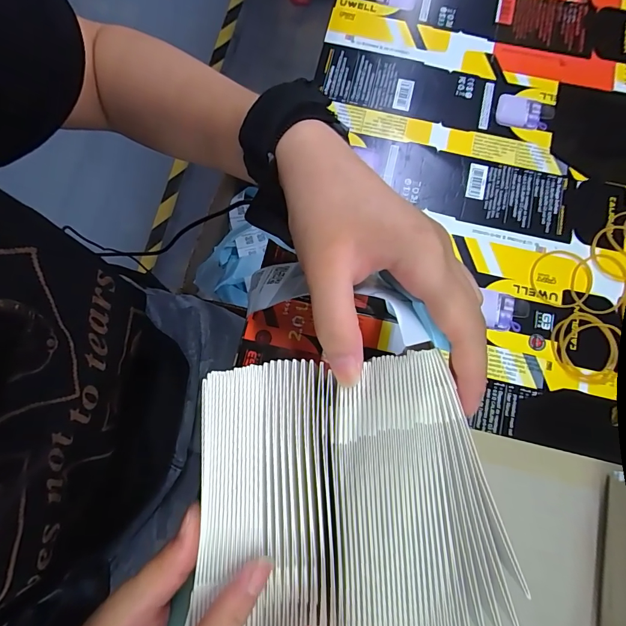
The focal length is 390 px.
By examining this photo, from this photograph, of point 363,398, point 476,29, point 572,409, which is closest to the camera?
point 363,398

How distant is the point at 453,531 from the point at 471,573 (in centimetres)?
1.6

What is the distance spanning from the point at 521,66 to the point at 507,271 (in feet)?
0.62

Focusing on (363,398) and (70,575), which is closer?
(363,398)

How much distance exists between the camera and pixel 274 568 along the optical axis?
15.2 centimetres

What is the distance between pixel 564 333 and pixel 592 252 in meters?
0.07

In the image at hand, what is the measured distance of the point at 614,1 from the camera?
1.152ft

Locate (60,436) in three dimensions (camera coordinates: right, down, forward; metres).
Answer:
(-0.149, 0.073, 0.229)

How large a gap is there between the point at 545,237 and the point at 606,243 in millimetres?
46

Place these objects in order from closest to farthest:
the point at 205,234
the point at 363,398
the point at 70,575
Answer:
the point at 363,398
the point at 70,575
the point at 205,234

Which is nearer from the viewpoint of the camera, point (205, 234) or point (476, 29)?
point (476, 29)

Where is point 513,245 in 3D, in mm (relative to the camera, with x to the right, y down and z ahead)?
(158, -53, 305)

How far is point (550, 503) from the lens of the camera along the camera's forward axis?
0.27 meters

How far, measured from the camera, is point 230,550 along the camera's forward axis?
15.3cm

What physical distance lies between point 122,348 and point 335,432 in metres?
0.17

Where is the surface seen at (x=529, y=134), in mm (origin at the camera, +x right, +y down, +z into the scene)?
(182, -150, 325)

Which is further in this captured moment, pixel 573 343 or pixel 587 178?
pixel 587 178

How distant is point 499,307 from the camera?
29.4cm

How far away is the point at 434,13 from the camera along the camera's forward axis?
349mm

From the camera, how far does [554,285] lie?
0.972ft

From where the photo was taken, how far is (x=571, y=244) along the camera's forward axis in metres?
0.30

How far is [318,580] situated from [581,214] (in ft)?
1.05

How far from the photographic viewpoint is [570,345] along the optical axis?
0.29 metres
